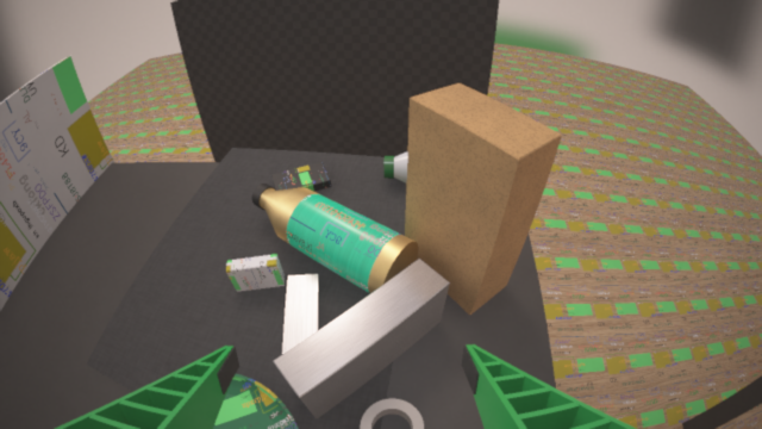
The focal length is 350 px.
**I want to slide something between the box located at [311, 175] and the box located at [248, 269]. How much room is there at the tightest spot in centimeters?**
12.4 cm.

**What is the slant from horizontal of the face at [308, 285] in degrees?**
0 degrees.

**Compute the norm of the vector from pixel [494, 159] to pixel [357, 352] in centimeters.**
16.1 cm.

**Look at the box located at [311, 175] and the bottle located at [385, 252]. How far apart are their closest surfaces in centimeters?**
1.7 cm.

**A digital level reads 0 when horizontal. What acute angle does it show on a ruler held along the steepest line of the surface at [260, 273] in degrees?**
89 degrees.

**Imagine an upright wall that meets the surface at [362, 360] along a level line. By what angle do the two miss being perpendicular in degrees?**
89 degrees.

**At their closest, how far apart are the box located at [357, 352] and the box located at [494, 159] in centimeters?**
2.7 cm.

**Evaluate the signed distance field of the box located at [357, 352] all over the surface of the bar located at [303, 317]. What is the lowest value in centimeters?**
1.2 cm.

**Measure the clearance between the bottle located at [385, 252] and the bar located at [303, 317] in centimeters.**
1.1 cm.

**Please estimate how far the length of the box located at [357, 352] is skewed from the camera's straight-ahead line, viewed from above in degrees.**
50 degrees.

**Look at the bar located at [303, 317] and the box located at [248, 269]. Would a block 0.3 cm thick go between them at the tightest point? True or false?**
True.

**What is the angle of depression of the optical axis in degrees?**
44 degrees.

